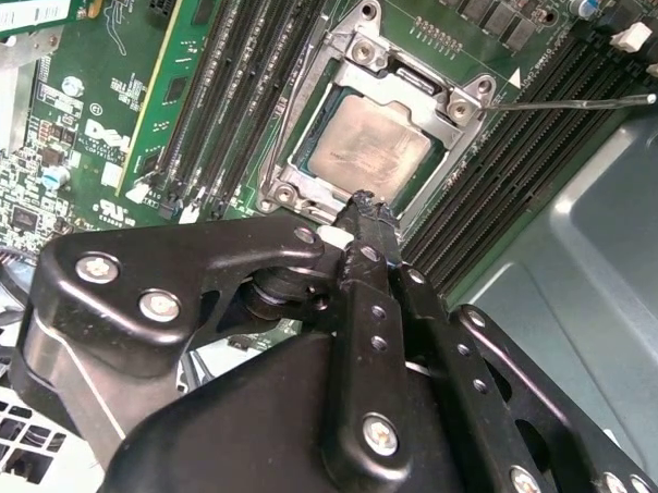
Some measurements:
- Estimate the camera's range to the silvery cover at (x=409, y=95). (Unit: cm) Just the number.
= 17.3
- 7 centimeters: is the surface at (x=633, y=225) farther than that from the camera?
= yes
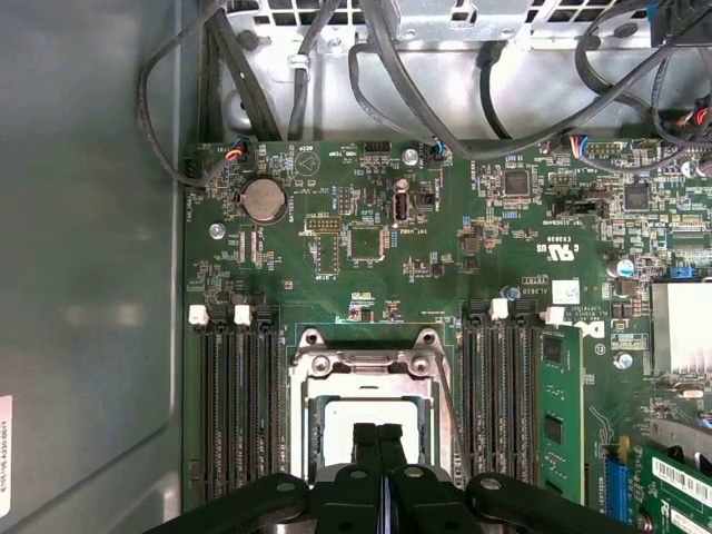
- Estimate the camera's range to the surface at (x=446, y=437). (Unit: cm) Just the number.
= 20.7
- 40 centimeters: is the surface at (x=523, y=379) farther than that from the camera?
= no
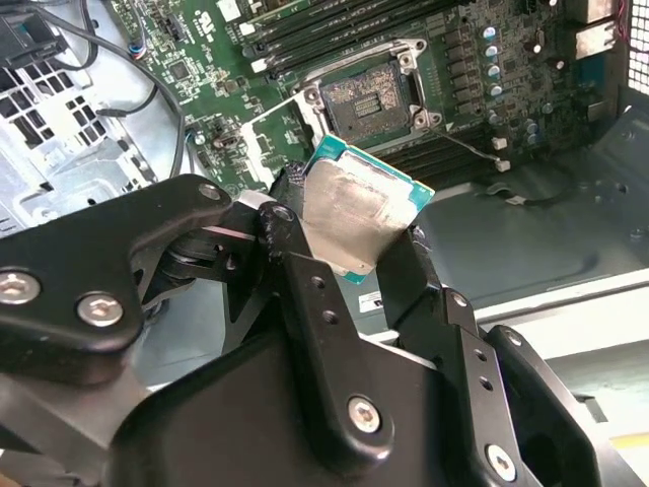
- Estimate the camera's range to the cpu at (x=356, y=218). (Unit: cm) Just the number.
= 14.6
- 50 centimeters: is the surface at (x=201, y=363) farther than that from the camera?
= no
